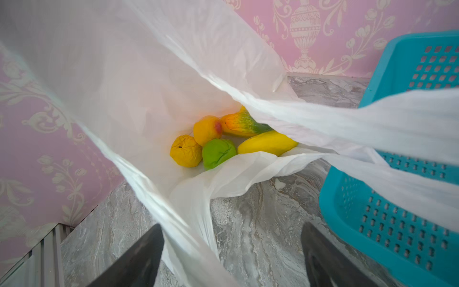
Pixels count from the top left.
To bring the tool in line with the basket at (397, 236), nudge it right.
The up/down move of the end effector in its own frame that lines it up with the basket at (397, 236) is 4.3 in down.
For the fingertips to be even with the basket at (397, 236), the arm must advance 2.7 in.
